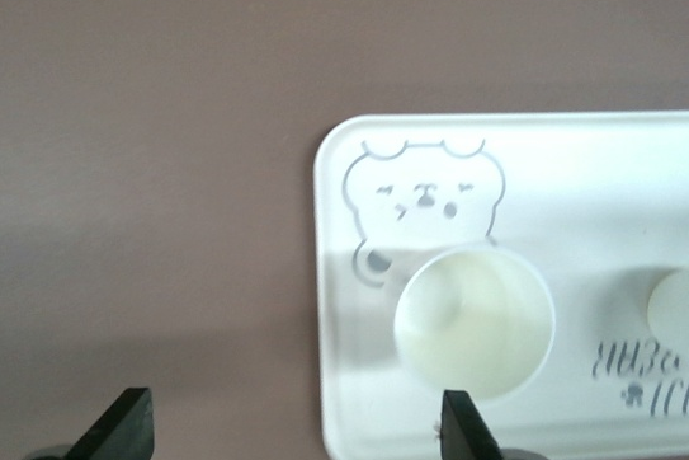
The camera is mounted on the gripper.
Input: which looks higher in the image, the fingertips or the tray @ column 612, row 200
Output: the tray @ column 612, row 200
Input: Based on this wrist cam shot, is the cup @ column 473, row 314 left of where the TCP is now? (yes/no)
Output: no
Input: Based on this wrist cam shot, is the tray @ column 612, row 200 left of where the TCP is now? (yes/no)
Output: no
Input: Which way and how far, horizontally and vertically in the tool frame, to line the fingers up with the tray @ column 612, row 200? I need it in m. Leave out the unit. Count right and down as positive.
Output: 0.195, -0.068
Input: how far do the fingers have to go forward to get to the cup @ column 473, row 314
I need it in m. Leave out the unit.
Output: 0.147
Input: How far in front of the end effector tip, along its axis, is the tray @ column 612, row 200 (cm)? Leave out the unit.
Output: 15.9
